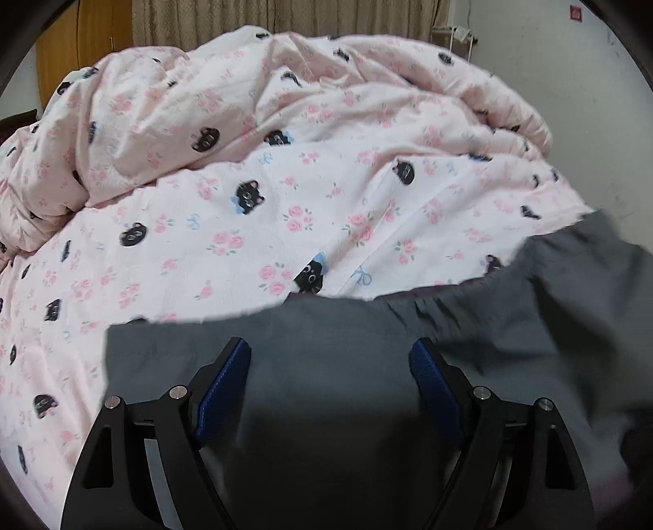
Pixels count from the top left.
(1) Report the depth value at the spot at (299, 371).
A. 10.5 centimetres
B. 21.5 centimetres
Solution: A
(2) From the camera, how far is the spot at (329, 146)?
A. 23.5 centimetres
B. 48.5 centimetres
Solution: A
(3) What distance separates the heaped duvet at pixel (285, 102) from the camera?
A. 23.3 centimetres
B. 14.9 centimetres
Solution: A
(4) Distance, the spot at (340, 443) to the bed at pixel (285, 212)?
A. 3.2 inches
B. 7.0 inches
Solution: B
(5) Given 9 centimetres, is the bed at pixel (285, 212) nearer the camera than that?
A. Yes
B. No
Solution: B
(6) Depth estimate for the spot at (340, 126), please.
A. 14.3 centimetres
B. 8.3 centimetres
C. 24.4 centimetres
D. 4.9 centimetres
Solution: C
